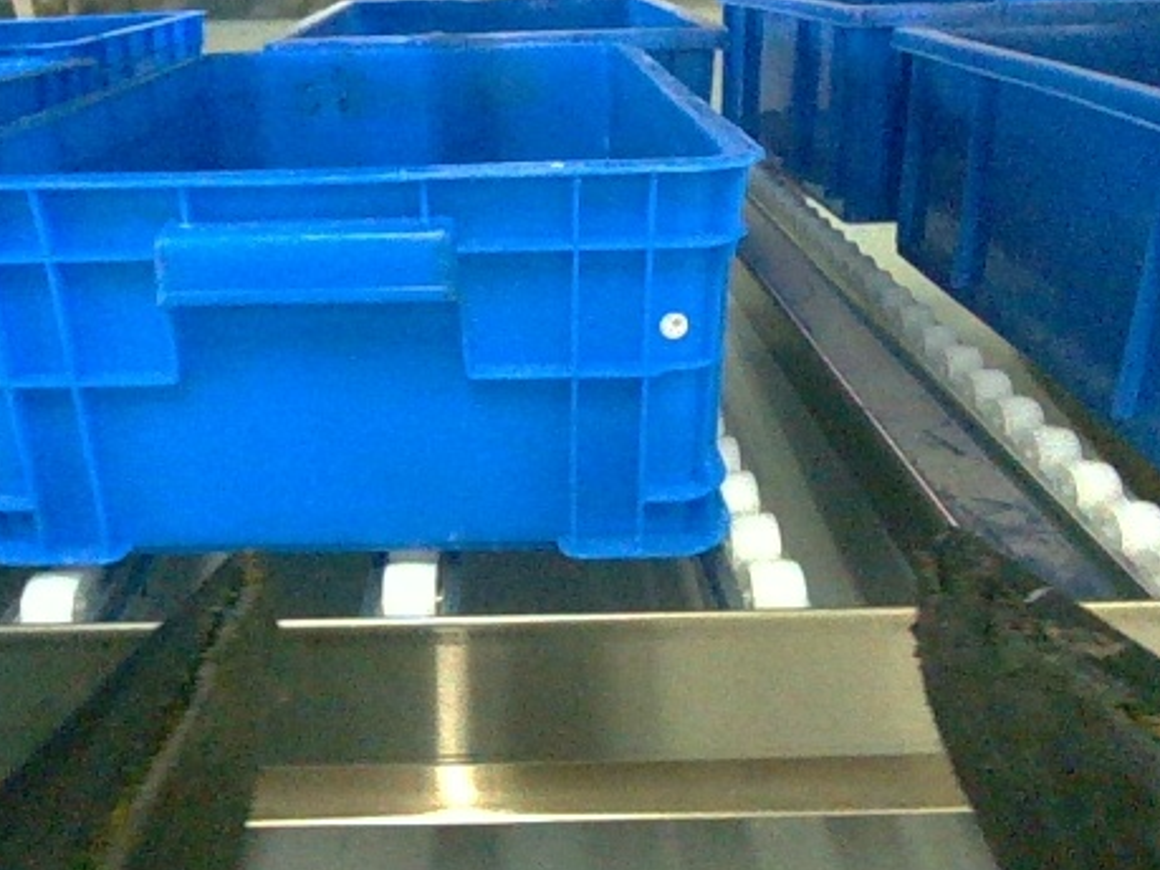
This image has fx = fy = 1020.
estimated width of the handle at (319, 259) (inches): 1.1
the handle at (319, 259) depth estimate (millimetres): 348
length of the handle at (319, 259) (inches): 4.0
